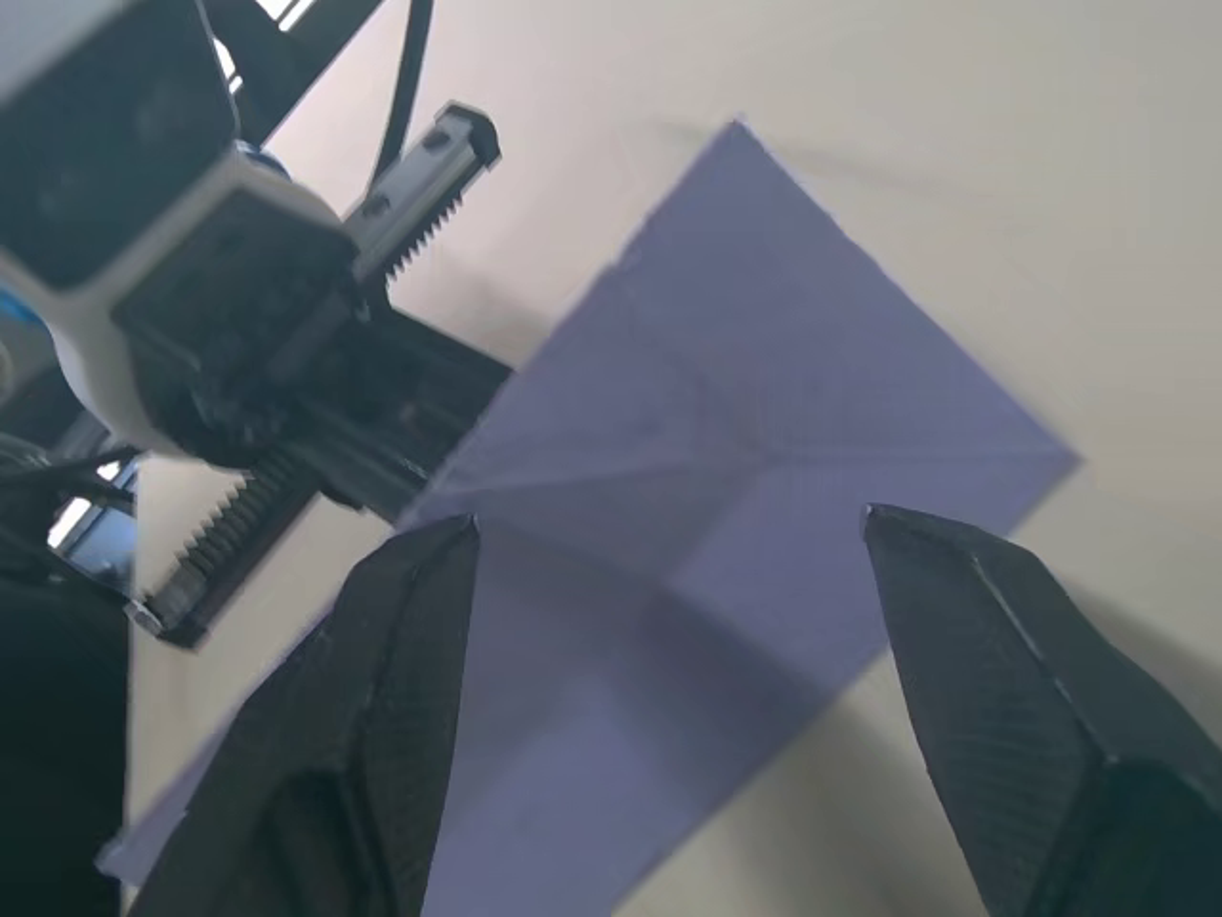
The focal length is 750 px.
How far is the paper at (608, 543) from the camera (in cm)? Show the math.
Actual span ≈ 6.9 cm
Edge pixels: (485, 420), (797, 732)
Span in the image = √((797 − 485)² + (732 − 420)²) = 441 px
Distance = focal length × actual span ÷ span in the image = 750 × 6.9 ÷ 441 = 11.7 cm
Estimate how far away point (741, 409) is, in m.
0.113
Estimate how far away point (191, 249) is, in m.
0.118
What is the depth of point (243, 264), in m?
0.119
